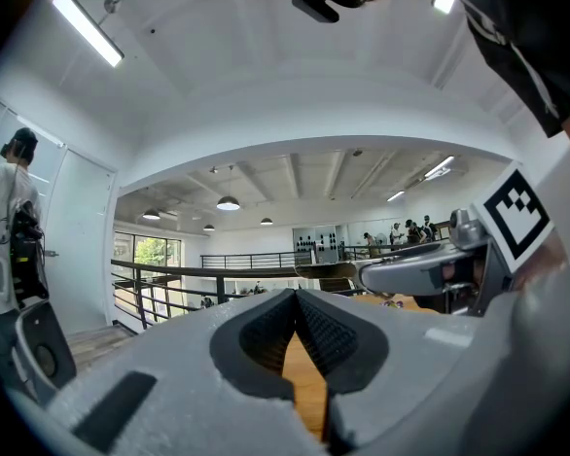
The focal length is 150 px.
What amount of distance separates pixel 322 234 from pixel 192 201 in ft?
18.749

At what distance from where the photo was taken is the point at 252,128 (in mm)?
1320

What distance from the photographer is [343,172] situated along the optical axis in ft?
15.059

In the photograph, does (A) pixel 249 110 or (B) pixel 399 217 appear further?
(B) pixel 399 217

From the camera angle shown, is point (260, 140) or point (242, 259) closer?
point (260, 140)

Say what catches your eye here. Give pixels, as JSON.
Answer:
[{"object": "plate", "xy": [326, 271]}]

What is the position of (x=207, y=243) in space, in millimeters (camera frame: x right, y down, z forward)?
(-3811, 798, 6831)

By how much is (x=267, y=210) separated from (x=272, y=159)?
9.065ft

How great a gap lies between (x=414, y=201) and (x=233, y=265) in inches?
337.49

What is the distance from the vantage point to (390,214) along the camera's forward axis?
5410mm

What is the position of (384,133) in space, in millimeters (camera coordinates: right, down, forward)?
(968, -914, 1083)

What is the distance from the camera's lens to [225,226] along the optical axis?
6582mm

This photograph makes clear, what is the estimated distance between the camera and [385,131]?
1.083 meters

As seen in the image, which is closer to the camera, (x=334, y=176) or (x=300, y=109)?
(x=300, y=109)

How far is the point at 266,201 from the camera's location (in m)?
6.237

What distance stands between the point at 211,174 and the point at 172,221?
268.0cm

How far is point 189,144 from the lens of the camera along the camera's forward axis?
1455 mm

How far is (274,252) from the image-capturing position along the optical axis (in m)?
6.463
